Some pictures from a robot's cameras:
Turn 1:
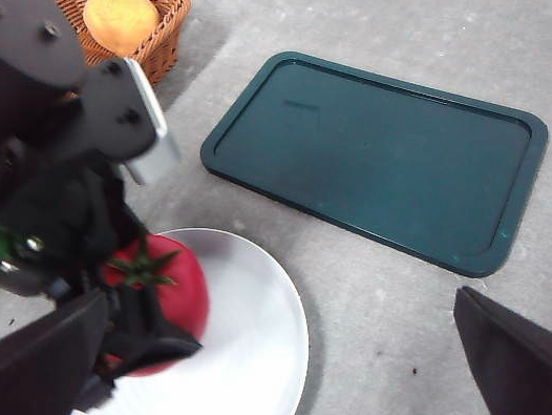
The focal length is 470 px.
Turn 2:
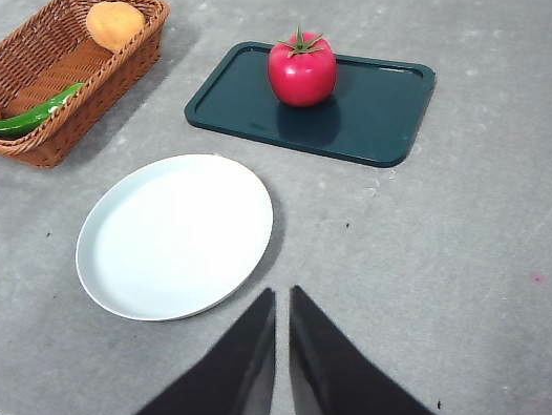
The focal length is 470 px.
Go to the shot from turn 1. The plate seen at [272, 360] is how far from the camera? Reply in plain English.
12.7 inches, roughly.

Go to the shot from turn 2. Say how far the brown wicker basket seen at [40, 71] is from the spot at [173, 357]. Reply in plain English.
Best guess: 18.5 inches.

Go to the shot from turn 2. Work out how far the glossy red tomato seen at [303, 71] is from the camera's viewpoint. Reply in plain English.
Somewhere near 19.4 inches.

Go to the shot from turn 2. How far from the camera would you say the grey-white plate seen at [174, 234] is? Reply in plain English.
Close to 17.9 inches.

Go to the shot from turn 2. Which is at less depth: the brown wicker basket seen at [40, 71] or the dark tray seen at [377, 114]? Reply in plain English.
The dark tray is closer to the camera.

